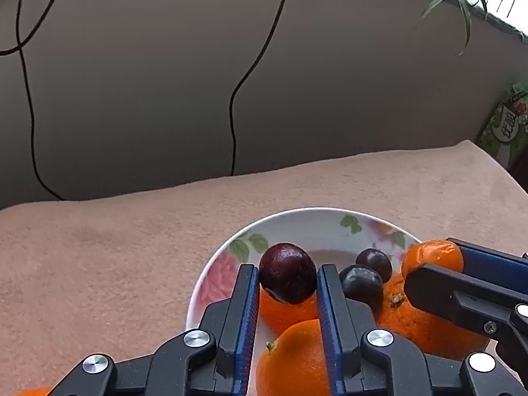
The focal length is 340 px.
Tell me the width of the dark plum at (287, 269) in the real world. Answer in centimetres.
2.1 centimetres
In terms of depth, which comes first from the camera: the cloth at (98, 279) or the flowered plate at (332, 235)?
the cloth
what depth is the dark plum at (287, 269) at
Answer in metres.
0.116 metres
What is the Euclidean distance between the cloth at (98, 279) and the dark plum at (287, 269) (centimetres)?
13.4 centimetres
